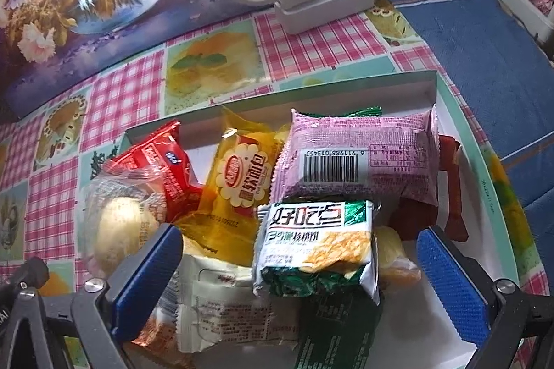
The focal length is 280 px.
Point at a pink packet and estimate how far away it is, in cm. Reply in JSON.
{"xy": [375, 158], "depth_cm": 15.5}
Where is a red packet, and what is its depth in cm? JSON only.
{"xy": [160, 149], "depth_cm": 19.4}
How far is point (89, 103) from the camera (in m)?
0.304
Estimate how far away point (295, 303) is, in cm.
15.3
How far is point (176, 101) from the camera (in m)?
0.276
